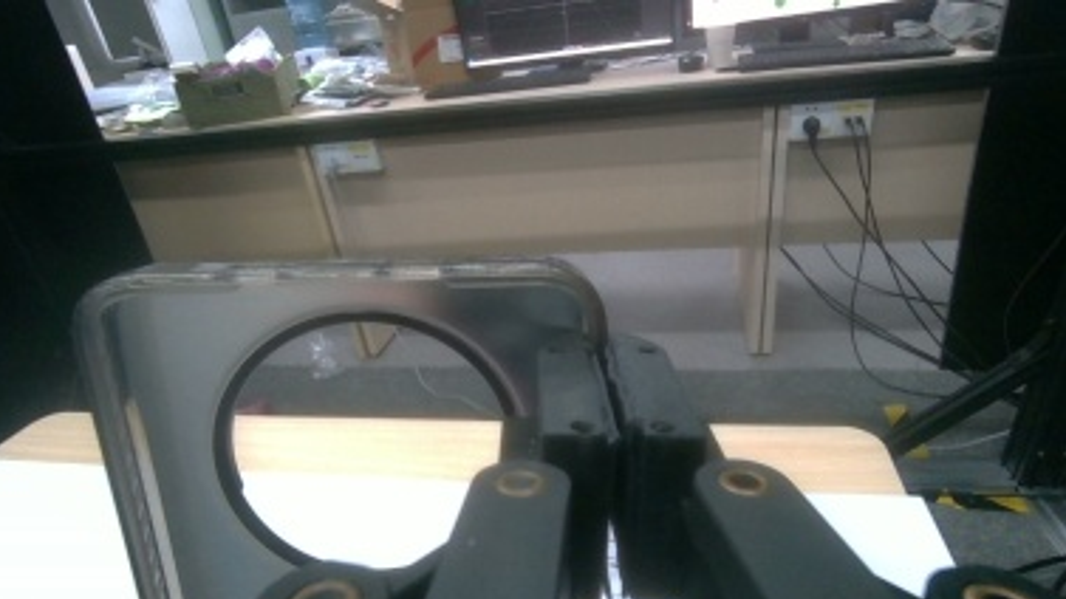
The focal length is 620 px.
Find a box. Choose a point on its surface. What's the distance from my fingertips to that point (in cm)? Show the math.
Where the fingertips would meet: pixel (588, 375), depth ≈ 11.2 cm
Box: pixel (250, 94), depth ≈ 161.7 cm
Ahead = object depth − fingertip depth = 161.7 − 11.2 = 150.5 cm
Right of the fingertips ≈ -77.5 cm
Down from the fingertips ≈ -65.6 cm
Total distance = √(ahead² + right² + down²) = √(150.5² + (-77.5)² + (-65.6)²) = 181.5 cm
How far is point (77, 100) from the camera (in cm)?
118.9
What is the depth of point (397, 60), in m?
1.81
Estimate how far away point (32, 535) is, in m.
0.45
